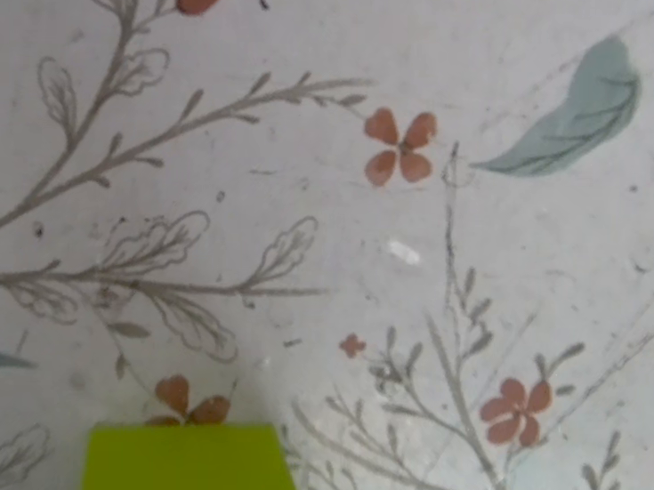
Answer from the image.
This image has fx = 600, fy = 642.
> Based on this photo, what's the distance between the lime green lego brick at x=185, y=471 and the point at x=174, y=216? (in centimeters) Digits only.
3.5
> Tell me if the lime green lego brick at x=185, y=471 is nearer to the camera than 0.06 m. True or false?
false
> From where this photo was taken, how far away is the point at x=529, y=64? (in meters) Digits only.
0.097
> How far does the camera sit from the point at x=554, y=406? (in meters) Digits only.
0.113
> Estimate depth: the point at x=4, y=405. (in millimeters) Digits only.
88
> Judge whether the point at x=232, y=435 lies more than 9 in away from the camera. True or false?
false
